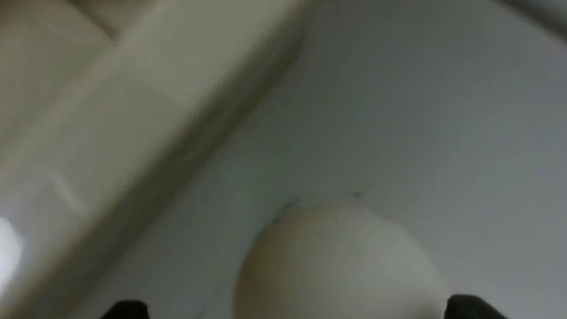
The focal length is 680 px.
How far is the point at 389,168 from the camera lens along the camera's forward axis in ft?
0.518

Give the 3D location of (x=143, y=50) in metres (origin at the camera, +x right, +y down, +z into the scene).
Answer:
(-0.020, -0.016, 0.099)

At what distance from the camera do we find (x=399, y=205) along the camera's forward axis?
0.155 metres

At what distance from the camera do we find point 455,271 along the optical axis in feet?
0.487

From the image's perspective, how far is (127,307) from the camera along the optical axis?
4.37 inches

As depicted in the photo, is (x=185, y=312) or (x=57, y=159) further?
(x=185, y=312)

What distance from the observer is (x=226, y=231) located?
0.526 ft

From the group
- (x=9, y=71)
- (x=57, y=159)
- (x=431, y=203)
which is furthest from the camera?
(x=9, y=71)

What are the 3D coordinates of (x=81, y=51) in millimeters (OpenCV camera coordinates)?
(-52, -28, 177)

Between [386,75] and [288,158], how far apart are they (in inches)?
1.22

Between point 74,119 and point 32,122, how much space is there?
0.278 ft

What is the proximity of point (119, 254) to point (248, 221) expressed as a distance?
32mm

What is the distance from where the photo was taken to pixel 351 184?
0.158 meters

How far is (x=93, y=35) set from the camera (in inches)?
7.01

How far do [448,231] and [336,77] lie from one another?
46 millimetres

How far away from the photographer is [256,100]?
0.168 meters

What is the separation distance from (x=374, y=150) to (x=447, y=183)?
0.059 feet

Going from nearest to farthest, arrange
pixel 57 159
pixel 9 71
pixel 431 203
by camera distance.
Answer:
1. pixel 57 159
2. pixel 431 203
3. pixel 9 71

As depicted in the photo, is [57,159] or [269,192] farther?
[269,192]

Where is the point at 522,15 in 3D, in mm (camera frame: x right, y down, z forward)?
(57, -34, 164)

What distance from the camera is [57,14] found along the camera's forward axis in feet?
0.597

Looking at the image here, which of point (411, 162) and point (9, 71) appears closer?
point (411, 162)
